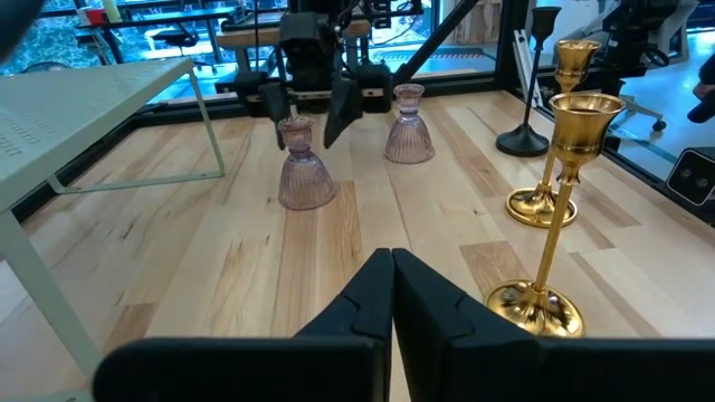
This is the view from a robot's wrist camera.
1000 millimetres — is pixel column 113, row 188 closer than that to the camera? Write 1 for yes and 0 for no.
1
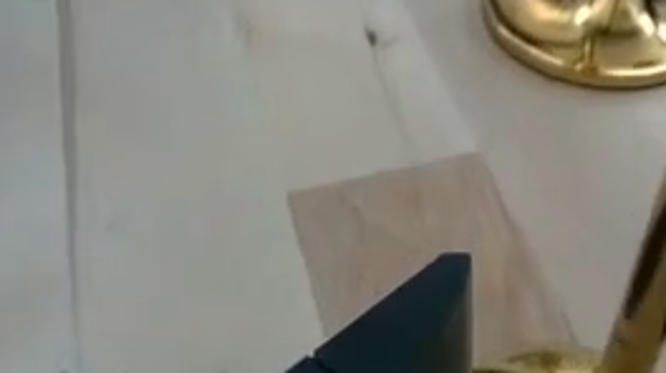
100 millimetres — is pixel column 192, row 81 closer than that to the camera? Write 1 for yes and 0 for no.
0
